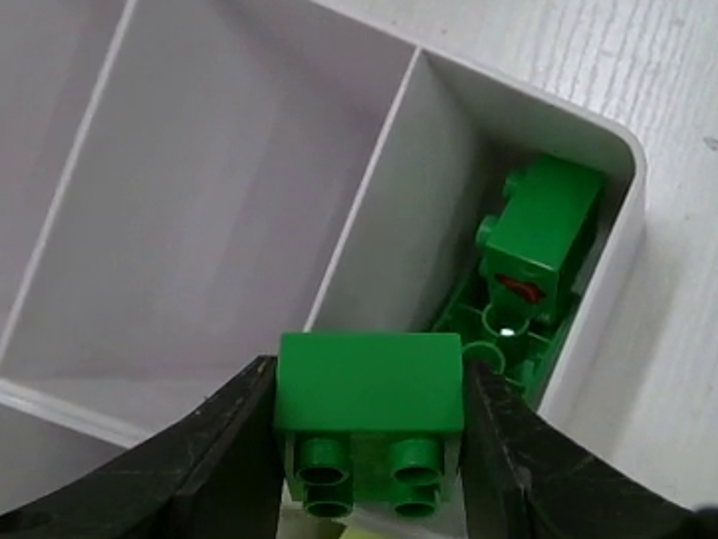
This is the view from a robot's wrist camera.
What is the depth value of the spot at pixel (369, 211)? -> 16.2 cm
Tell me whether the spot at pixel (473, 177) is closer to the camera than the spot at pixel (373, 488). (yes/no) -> no
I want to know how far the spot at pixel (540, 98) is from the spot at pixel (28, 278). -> 10.8 cm
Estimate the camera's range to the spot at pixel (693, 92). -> 22.0 cm
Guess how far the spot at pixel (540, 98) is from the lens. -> 15.5 cm
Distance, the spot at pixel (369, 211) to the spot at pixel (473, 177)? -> 5.7 cm
